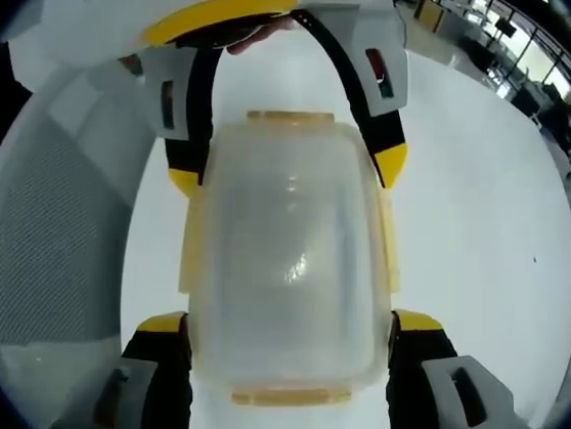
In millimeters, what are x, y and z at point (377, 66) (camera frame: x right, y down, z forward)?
(38, -62, 69)

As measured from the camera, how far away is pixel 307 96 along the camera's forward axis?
0.252m

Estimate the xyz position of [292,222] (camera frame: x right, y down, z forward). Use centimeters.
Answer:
(0.5, 0.7, 17.5)

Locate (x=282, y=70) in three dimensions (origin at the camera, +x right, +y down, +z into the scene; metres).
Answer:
(-0.004, -0.217, 0.274)

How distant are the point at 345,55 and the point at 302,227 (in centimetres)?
13.1

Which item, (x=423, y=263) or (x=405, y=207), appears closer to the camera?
(x=423, y=263)

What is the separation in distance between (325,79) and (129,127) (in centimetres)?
27.7

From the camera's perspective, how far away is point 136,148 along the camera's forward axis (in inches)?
8.59

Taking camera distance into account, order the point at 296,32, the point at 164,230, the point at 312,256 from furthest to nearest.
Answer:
the point at 296,32 → the point at 164,230 → the point at 312,256

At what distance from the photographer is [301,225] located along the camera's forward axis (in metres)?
0.174

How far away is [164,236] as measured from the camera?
0.613ft

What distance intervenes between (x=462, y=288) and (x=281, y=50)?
17.23 inches

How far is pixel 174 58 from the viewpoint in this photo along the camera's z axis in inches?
2.49

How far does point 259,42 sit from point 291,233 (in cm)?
37.1

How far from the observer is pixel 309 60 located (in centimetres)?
28.7

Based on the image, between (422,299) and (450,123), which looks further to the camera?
(450,123)

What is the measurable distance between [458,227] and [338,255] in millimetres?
164

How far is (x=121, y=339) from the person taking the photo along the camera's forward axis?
150 mm

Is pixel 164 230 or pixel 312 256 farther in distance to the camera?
pixel 164 230

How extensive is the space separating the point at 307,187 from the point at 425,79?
0.371 metres

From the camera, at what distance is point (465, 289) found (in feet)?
0.555

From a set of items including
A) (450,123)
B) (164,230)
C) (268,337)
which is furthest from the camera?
(450,123)

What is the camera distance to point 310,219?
0.577 ft
